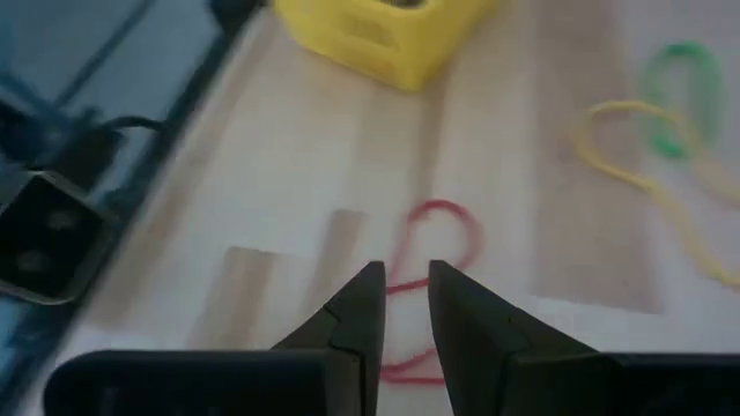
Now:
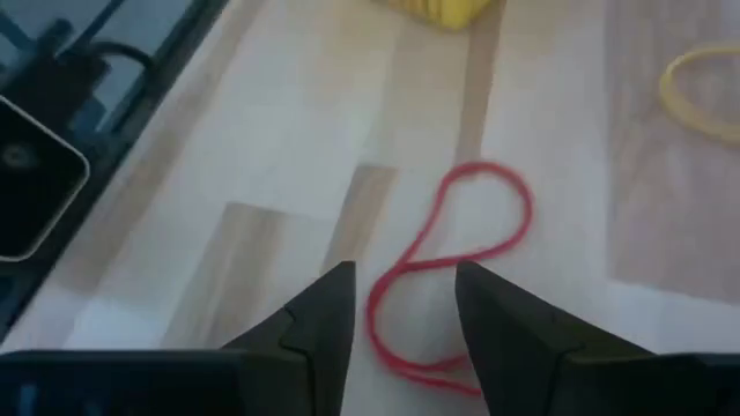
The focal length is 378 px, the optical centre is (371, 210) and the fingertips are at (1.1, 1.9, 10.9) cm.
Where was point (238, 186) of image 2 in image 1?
[236, 232]
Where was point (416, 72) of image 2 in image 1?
[380, 127]
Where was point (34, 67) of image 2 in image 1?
[71, 145]
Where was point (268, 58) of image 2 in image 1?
[259, 120]
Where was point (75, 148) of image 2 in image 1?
[102, 206]
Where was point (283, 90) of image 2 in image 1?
[272, 148]
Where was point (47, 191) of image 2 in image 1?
[81, 244]
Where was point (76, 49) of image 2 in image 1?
[99, 125]
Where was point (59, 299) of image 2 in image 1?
[90, 335]
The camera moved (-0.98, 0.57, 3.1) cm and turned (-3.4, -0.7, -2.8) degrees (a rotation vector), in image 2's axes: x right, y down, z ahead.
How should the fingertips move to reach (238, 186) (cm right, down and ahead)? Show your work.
Match in image 1: (236, 232)
Lens distortion: small
With the camera's turn undone = (236, 232) rotated by (3.4, 0.7, 2.8) degrees = (241, 203)
Parallax in y = 203 - 186 = 17 px
Pixels from centre = 203 - 210 = -7 px
Depth = (focal length · move down - pixels from centre · move ahead) / parallax = (378 · 0.57 - (-7) · 3.1) / 17 = (215.46 - (-21.7)) / 17 = 237.16 / 17 = 14.0 cm
Right of the camera = (x - centre x) · depth / focal length = (238 - 371) · 14.0 / 378 = -4.9 cm
Down from the camera = (y - centre y) · depth / focal length = (186 - 210) · 14.0 / 378 = -0.9 cm
Offset = (right, down, depth) - fingertips = (-4.9, -0.9, 14.0) - (1.1, 1.9, 10.9) = (-6.0, -2.8, 3.1) cm
Between the fingers? no
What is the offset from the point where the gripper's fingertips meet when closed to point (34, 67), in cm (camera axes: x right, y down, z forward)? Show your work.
Match in image 1: (71, 145)
Lens distortion: small
With the camera's turn undone = (71, 145) rotated by (3.4, 0.7, 2.8) degrees = (79, 108)
Parallax in x = 79 - 34 = 45 px
Pixels from centre = 79 - 371 = -292 px
Depth = (focal length · move right - pixels from centre · move ahead) / parallax = (378 · (-0.98) - (-292) · 3.1) / 45 = (-370.44 - (-905.2)) / 45 = 534.76 / 45 = 11.9 cm
Right of the camera ≈ -10.8 cm
Down from the camera ≈ -4.6 cm
Offset = (right, down, depth) - fingertips = (-10.8, -4.6, 11.9) - (1.1, 1.9, 10.9) = (-11.9, -6.5, 1.0) cm
Between the fingers? no
